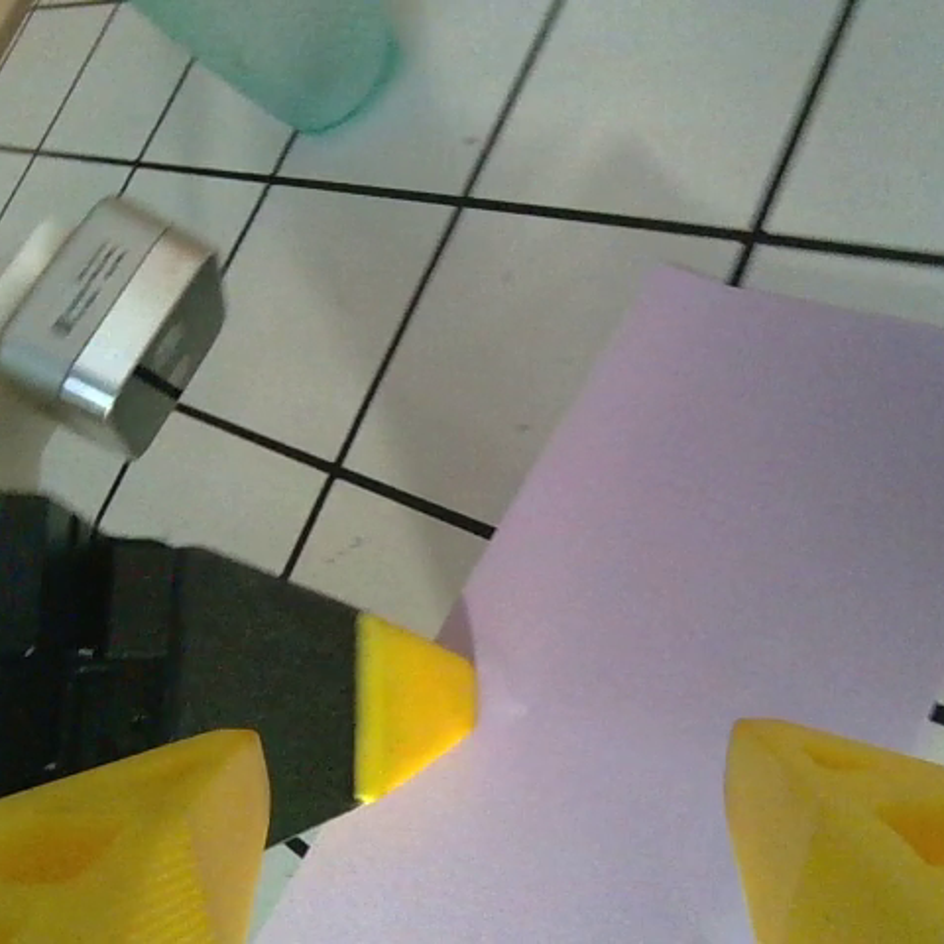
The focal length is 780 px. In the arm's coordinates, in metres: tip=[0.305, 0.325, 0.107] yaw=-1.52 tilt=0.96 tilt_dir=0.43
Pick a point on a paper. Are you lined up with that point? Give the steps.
Paper: at (764, 516)
Going straight down, the gripper lands at: (696, 784)
Offset right in the picture ~ 0.023 m
Offset up in the picture ~ 0.059 m
Picture right, in the arm's axes = (cos(yaw), sin(yaw)) = (cos(-1.52), sin(-1.52)) = (0.051, -0.999)
Picture up, in the arm's axes = (-sin(yaw), cos(yaw)) = (0.999, 0.051)
Move = offset right * picture right + offset up * picture up = 0.023 * (0.051, -0.999) + 0.059 * (0.999, 0.051) = (0.060, -0.020) m
Goal = tip + move = (0.305, 0.325) + (0.060, -0.020) = (0.365, 0.305) m
Length of the move = sqrt(0.060**2 + (-0.020)**2) = 0.063 m
Lined up (within 0.02 m)? 0.063 >= 0.02, so no
